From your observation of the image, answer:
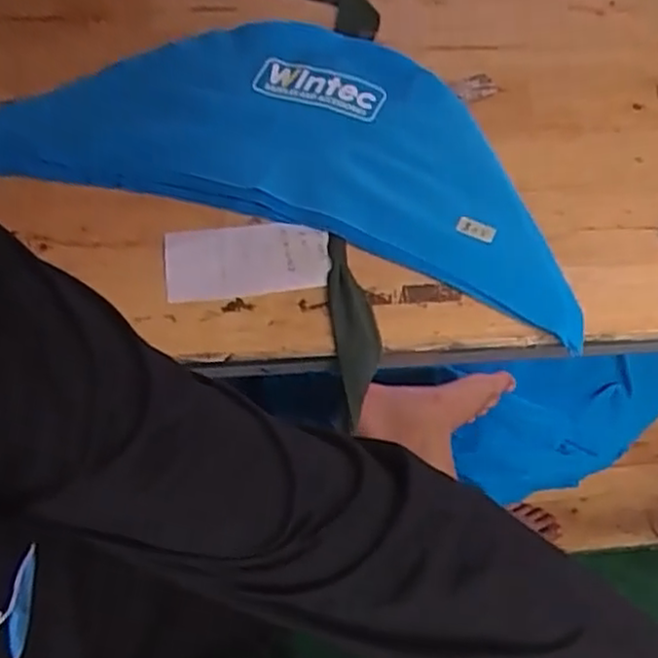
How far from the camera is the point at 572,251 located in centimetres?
64.3

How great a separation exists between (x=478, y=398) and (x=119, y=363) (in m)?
0.60

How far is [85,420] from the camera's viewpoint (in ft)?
0.80

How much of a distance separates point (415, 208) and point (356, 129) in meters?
0.11

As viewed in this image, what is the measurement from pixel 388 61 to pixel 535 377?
46.0 centimetres

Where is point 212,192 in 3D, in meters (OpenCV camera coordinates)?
(-0.102, -0.120, 0.653)

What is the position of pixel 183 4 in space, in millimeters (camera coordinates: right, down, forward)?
(-154, -347, 807)

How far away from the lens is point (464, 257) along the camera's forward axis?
2.024 feet

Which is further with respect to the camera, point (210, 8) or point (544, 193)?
point (210, 8)

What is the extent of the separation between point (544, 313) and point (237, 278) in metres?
0.26

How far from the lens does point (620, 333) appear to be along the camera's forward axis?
0.60 meters

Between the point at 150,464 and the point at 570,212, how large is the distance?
0.53 m

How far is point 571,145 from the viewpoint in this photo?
71.0 cm

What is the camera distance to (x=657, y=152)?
27.89 inches

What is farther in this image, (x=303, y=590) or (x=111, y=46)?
(x=111, y=46)

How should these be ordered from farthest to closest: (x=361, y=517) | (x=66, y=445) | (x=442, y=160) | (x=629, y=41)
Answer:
(x=629, y=41) → (x=442, y=160) → (x=361, y=517) → (x=66, y=445)

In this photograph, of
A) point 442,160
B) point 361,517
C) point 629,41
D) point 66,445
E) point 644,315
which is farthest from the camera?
point 629,41

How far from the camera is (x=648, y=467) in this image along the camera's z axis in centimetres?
122.4

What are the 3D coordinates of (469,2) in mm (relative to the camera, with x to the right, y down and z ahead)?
(149, -343, 774)

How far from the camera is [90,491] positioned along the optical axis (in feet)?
0.85

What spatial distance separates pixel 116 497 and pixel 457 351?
387 mm

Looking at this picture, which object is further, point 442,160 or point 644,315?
point 442,160

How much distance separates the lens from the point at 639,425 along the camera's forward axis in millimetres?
972
